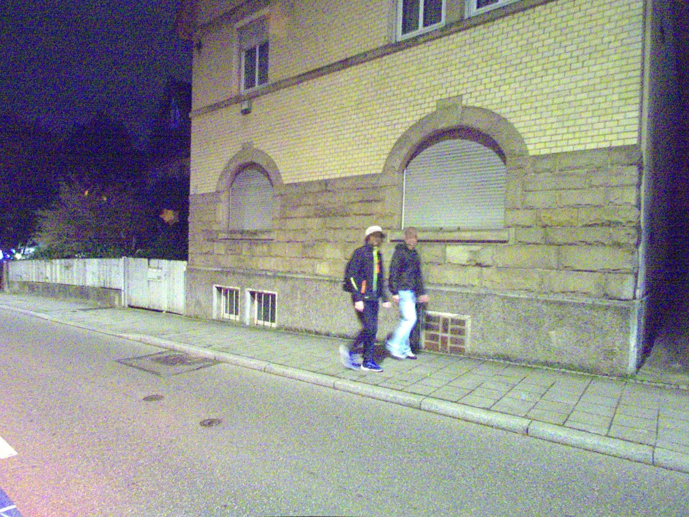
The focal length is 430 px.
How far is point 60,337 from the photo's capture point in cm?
835

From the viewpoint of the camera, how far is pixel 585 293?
18.1ft

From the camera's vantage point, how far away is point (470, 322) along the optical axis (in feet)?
20.5

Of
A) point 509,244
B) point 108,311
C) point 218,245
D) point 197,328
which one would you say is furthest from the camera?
point 108,311

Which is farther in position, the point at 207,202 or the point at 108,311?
the point at 108,311

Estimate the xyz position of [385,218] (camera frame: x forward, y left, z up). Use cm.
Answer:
(716, -67, 64)

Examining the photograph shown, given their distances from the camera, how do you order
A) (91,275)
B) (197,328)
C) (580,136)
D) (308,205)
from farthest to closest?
(91,275) > (197,328) > (308,205) > (580,136)

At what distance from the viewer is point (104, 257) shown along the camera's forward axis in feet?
49.4

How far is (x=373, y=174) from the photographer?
736 centimetres

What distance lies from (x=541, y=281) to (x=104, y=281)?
13.1 m

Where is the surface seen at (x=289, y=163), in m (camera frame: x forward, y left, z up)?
(8.57, 1.13, 1.85)

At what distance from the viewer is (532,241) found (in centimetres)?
583

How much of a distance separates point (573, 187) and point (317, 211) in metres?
4.18

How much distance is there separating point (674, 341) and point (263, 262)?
7220mm

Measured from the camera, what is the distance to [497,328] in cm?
605

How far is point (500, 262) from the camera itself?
20.0 ft

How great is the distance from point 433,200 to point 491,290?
1648 mm

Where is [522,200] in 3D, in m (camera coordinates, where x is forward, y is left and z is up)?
(5.94, -2.36, 0.75)

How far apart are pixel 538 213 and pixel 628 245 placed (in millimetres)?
1034

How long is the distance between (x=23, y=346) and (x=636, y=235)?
378 inches

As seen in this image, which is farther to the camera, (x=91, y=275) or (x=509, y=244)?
(x=91, y=275)

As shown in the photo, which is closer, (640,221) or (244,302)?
(640,221)

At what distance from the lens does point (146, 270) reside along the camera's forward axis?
1211 centimetres
